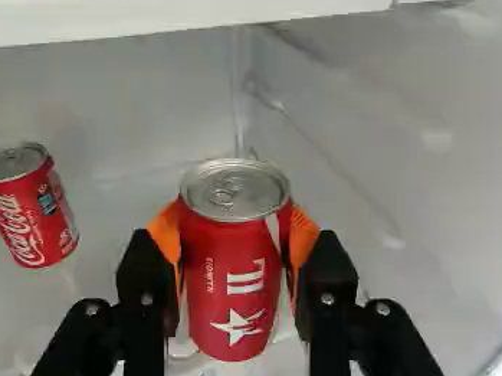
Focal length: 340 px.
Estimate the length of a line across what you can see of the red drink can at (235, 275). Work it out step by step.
Real size ≈ 11.4 cm
Edges: (235, 159), (235, 360)
Size in pixels = 360 - 159 = 201 px
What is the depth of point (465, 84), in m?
0.170
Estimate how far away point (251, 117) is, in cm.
44.6
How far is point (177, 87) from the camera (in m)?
0.428
